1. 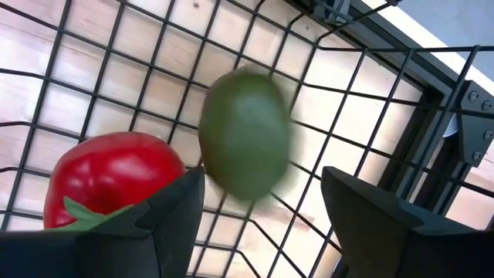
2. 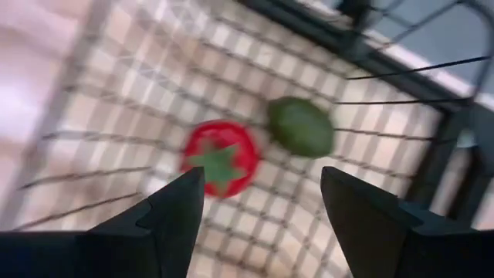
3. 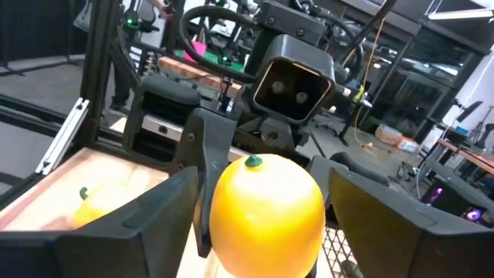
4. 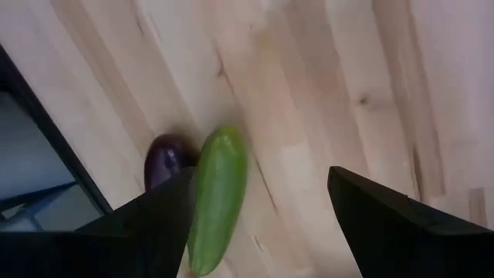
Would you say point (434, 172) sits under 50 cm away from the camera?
yes
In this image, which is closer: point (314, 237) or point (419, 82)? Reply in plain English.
Point (419, 82) sits closer.
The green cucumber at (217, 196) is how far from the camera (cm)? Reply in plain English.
The green cucumber at (217, 196) sits about 21.3 cm away.
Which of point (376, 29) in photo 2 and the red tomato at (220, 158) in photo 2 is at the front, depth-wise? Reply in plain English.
The red tomato at (220, 158) in photo 2 sits closer.
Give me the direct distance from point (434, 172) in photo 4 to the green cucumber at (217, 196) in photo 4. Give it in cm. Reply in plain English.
I get 18.7 cm.
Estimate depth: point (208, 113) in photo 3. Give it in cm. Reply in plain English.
I'd say 15.2 cm.
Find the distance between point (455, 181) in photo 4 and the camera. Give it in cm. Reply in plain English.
21.4 cm, roughly.
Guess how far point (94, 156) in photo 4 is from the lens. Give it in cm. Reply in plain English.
26.1 cm from the camera.
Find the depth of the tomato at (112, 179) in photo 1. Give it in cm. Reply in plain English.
The camera is 11.0 cm from the tomato at (112, 179) in photo 1.
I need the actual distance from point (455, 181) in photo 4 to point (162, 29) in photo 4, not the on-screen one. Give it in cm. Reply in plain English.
About 28.0 cm apart.
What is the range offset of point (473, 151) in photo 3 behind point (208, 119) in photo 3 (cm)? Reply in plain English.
Roughly 284.2 cm farther from the camera.
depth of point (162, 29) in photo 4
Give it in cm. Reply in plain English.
Point (162, 29) in photo 4 sits about 20.3 cm away.
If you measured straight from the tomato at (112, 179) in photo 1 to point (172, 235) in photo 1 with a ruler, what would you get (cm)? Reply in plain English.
I'd say 5.7 cm.
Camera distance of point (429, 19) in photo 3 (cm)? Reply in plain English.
Around 407.9 cm.
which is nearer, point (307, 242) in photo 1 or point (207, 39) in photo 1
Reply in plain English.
Point (207, 39) in photo 1 is the nearer one.
